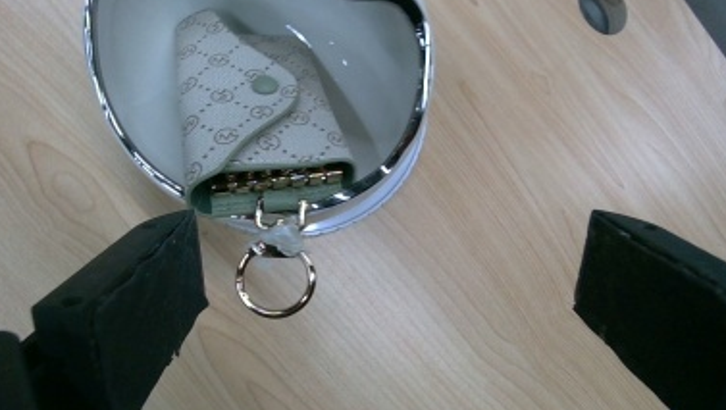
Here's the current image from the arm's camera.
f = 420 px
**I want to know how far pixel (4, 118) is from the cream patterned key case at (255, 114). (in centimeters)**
14.4 centimeters

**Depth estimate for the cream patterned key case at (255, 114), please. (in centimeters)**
15.7 centimeters

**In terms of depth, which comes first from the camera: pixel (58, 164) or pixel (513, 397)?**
Pixel (58, 164)

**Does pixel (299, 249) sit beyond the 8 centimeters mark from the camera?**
Yes

